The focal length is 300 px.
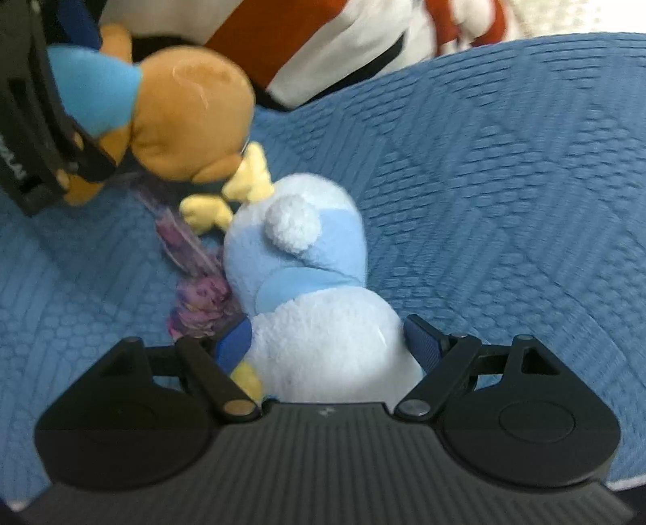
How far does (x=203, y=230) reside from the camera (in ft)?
0.692

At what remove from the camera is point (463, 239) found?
0.196m

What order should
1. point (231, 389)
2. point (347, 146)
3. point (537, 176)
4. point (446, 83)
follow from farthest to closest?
point (347, 146) → point (446, 83) → point (537, 176) → point (231, 389)

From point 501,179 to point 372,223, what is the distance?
0.112 meters

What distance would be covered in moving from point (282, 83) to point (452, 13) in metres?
0.289

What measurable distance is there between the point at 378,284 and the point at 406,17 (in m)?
0.305

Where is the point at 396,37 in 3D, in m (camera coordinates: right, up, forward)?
(0.086, 0.242, 0.264)

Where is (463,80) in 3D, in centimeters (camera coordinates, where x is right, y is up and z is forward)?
(11.5, 13.6, 18.9)

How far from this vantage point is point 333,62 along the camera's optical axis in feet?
0.893

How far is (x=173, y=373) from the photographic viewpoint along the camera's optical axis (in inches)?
3.13

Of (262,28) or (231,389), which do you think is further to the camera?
(262,28)

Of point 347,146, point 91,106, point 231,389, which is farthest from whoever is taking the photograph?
point 347,146

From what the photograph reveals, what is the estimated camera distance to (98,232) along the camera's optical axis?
171mm

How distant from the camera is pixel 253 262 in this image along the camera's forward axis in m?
0.179

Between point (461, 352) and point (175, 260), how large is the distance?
205 mm

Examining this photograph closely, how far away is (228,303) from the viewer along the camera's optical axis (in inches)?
8.21

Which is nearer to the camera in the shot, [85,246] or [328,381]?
[328,381]

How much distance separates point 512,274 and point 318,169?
19.6cm

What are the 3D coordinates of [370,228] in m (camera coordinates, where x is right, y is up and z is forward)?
(0.041, 0.017, 0.244)

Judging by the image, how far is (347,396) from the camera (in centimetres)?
11.5

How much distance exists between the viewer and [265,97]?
0.994ft

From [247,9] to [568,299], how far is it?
341mm

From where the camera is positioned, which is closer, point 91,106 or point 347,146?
point 91,106
